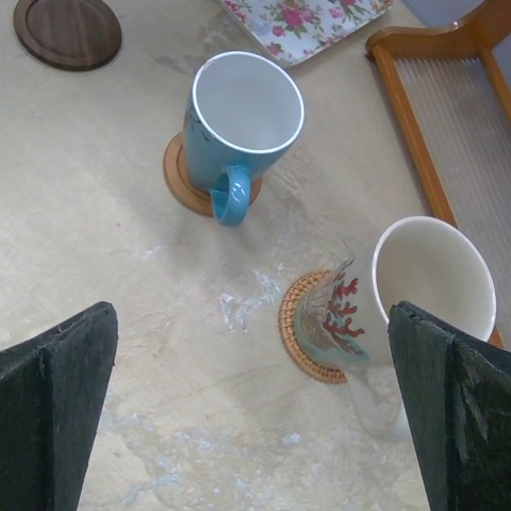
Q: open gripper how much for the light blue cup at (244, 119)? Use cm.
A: 7.0 cm.
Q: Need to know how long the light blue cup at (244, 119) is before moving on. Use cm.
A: 11.2 cm.
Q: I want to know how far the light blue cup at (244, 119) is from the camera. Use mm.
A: 364 mm.
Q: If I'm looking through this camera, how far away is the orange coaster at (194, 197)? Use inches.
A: 15.6 in.
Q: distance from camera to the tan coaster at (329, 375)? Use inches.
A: 15.5 in.
